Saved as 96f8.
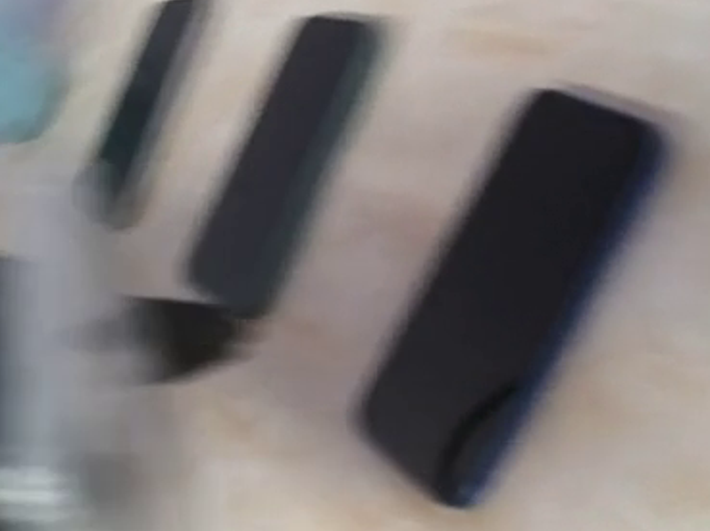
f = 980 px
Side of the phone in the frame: right.
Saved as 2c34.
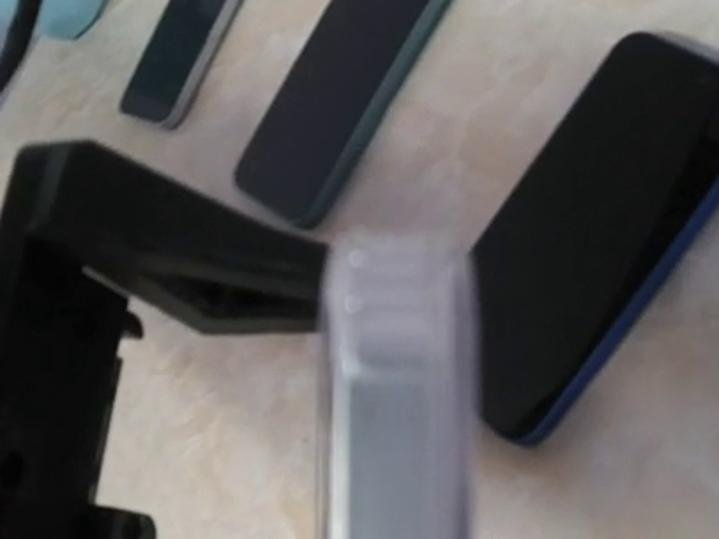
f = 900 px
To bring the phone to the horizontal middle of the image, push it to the left.
